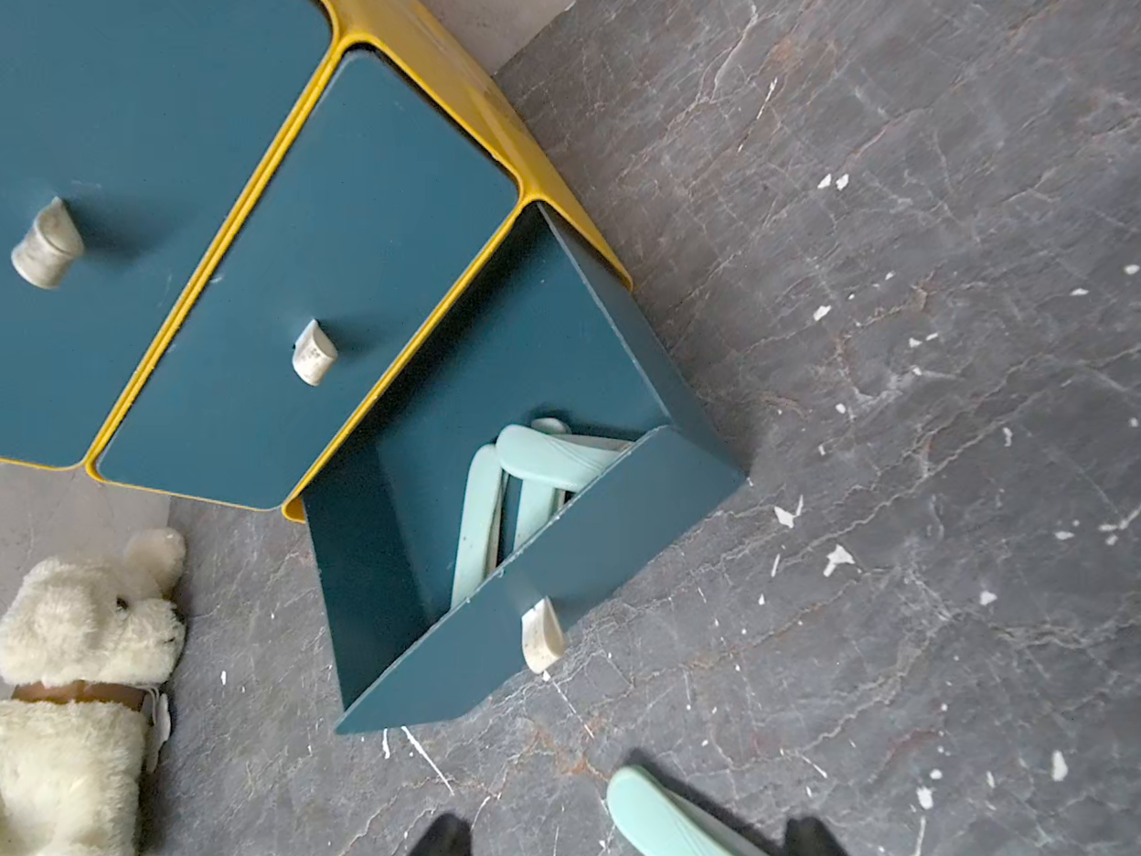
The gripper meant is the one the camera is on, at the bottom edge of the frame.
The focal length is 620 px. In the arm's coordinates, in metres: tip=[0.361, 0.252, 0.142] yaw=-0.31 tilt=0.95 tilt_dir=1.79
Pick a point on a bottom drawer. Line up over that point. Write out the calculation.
Bottom drawer: pixel (547, 347)
Going straight down, the gripper lands at: (871, 774)
Offset right in the picture: about -0.135 m
Offset up in the picture: about 0.180 m
Picture right, in the arm's axes = (cos(yaw), sin(yaw)) = (cos(-0.31), sin(-0.31)) = (0.952, -0.305)
Picture up, in the arm's axes = (-sin(yaw), cos(yaw)) = (0.305, 0.952)
Move = offset right * picture right + offset up * picture up = -0.135 * (0.952, -0.305) + 0.180 * (0.305, 0.952) = (-0.074, 0.213) m
Target = tip + move = (0.361, 0.252) + (-0.074, 0.213) = (0.287, 0.465) m
Length of the move = sqrt((-0.074)^2 + 0.213^2) = 0.225 m
Lined up to begin with (within 0.02 m)? 0.225 >= 0.02, so no
